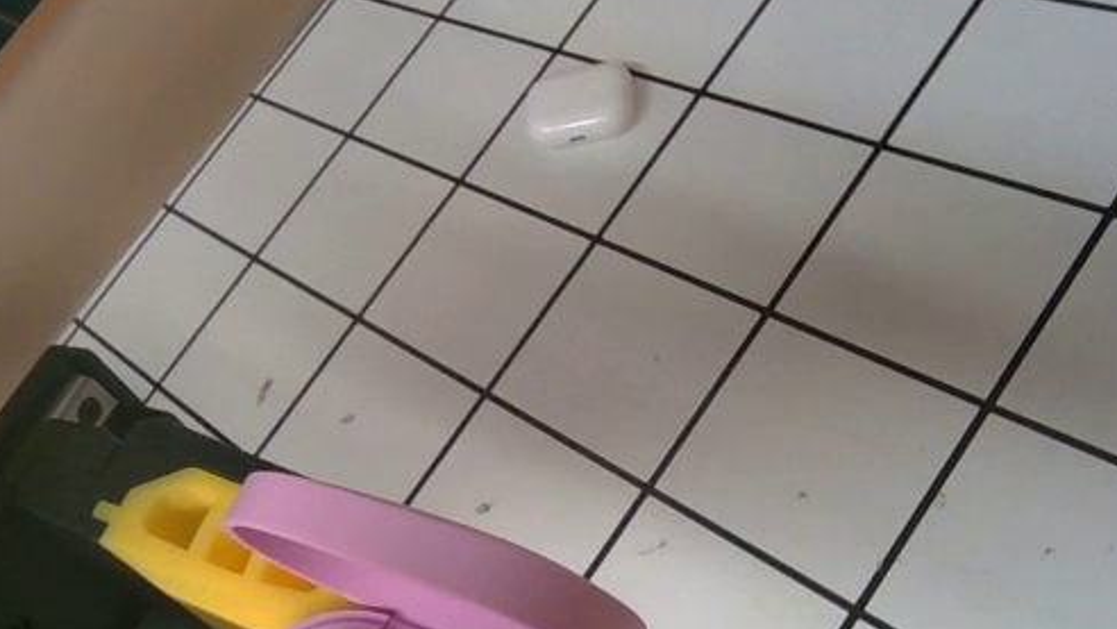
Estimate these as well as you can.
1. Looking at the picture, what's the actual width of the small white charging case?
About 5.9 cm
